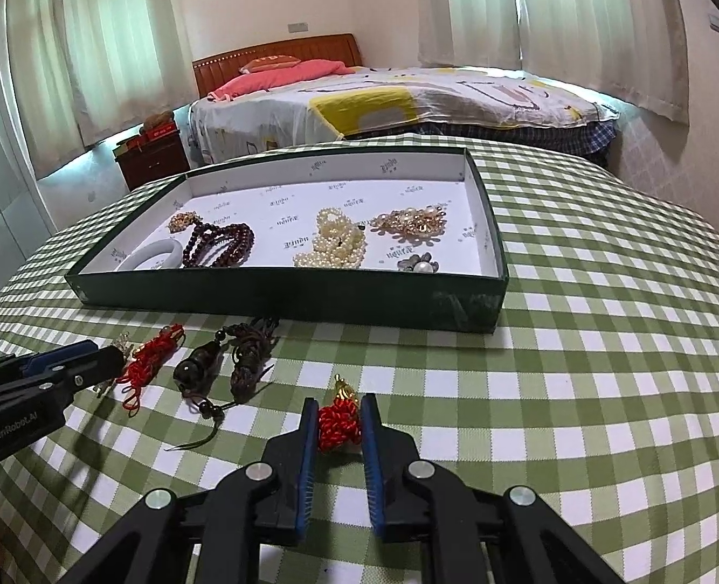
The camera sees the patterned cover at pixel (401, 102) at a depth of 56.5 centimeters.
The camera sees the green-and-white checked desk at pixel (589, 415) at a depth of 11.1 centimeters.
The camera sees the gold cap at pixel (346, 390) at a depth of 13.5 centimeters.
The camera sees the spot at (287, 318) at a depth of 17.5 centimeters.
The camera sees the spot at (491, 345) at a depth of 14.8 centimeters.
